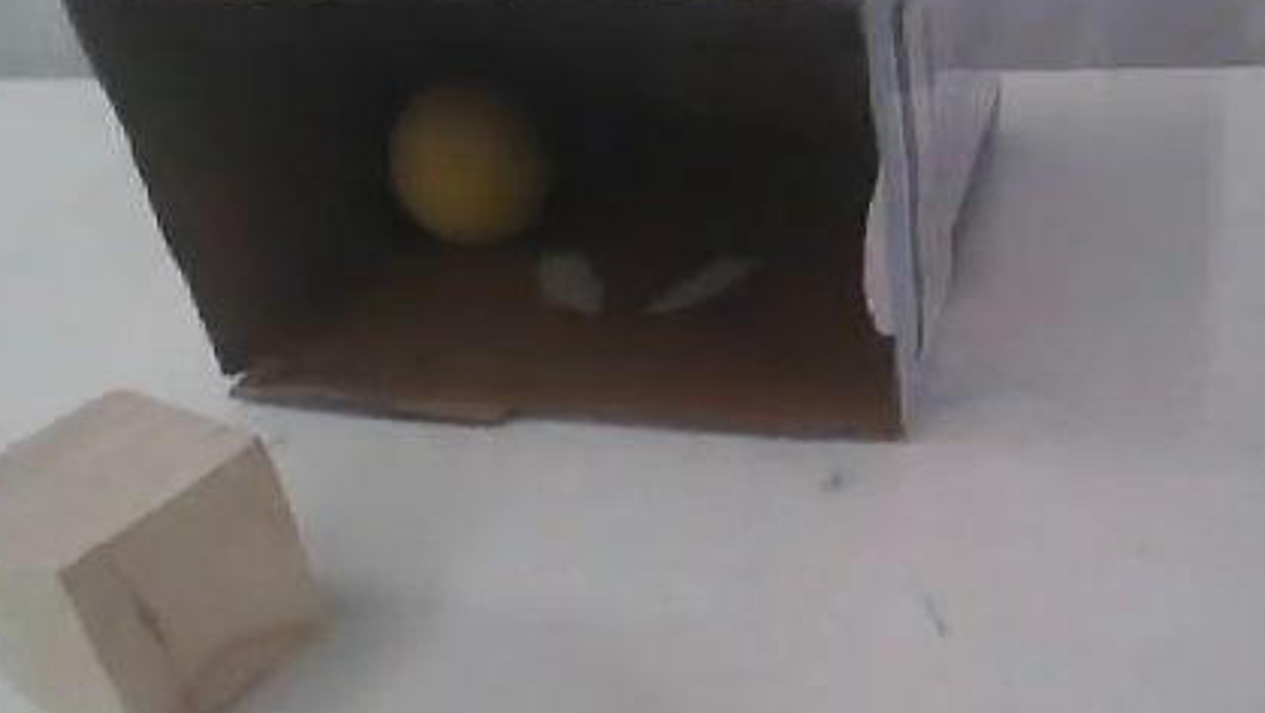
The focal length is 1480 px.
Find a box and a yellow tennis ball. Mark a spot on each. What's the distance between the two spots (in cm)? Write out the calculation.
Box: at (762, 95), depth ≈ 60.4 cm
Yellow tennis ball: at (466, 146), depth ≈ 55.5 cm
Difference in the image plane ≈ 11.7 cm
Depth difference = 60.4 - 55.5 = 4.9 cm
Distance = √(difference in the image plane² + depth difference²) = √(11.7² + 4.9²) = 12.7 cm
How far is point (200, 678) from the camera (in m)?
0.380
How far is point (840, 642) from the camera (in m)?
0.384
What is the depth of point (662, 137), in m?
0.623
